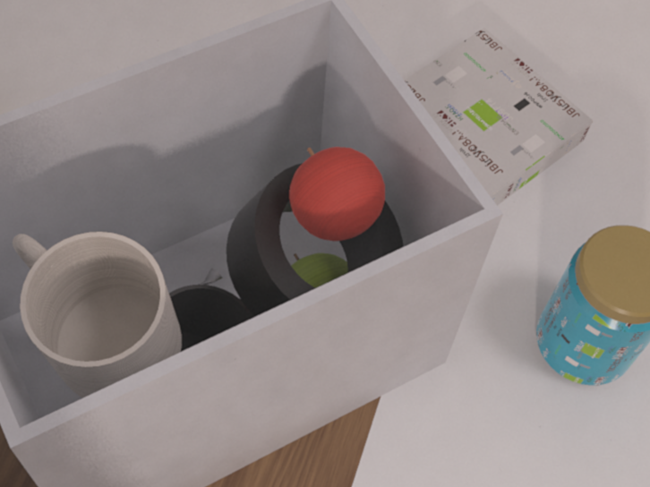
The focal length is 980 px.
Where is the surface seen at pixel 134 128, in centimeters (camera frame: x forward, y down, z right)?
(65.6, -7.7, -12.7)

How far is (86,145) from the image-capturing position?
2.115 feet

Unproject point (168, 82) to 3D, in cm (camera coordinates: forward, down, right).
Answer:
(63.6, -10.4, -10.1)

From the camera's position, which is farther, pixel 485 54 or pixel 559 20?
pixel 559 20

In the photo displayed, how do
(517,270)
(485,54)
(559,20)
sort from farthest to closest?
(559,20) > (485,54) > (517,270)

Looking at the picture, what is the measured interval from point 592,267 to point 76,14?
541mm

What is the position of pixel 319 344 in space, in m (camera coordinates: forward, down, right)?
(0.593, 0.061, -0.004)

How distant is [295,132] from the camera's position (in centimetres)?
76.0

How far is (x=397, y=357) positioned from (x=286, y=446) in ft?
0.363

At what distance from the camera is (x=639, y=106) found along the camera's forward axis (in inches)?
35.52

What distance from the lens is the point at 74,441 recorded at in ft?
1.720

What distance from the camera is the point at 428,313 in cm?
65.0

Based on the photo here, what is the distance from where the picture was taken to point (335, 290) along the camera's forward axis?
0.544 meters

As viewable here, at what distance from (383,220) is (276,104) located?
0.407 feet

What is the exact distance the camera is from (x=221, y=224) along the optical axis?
814mm

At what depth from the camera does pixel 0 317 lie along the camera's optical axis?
0.758 meters

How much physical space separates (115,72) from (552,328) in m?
0.366

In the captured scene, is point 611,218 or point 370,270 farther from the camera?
point 611,218

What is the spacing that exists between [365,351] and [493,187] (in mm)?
233

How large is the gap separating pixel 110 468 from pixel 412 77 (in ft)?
1.475

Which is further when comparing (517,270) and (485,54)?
(485,54)

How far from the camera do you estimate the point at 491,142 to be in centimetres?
83.6

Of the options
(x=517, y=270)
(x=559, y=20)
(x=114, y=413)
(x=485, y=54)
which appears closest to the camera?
(x=114, y=413)
